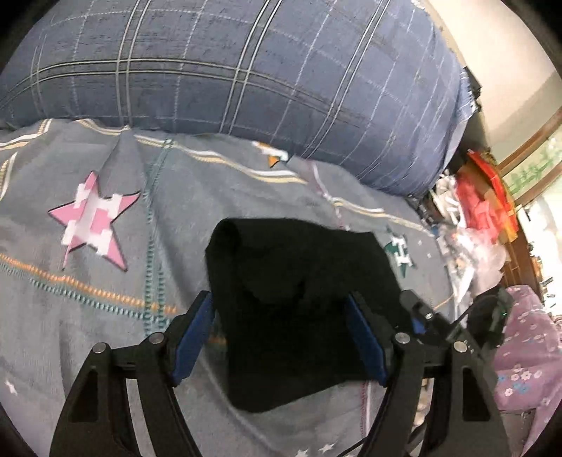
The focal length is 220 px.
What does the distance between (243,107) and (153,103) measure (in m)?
0.12

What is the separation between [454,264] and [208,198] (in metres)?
0.62

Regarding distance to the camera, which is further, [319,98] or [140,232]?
[319,98]

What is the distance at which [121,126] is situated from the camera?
20.7 centimetres

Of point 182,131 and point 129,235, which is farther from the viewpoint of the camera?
point 182,131

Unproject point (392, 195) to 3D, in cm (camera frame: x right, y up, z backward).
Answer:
(30.5, 11.0, -51.9)

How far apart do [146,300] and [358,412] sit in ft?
0.79

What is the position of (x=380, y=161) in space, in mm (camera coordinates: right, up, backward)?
(217, 161, -409)

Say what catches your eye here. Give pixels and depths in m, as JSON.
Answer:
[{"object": "blue plaid pillow", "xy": [246, 70], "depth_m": 0.215}, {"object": "grey star-print bedspread", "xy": [105, 316], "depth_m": 0.107}]

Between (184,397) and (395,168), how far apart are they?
21.72 inches

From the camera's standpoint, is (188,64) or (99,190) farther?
(188,64)

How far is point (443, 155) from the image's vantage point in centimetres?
46.7

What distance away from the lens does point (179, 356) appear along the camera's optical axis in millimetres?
64

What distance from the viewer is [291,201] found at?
258mm

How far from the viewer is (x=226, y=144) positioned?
0.27 m

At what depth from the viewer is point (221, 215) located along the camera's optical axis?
0.20 m

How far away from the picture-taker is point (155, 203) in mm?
171

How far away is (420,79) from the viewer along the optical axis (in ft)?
0.92
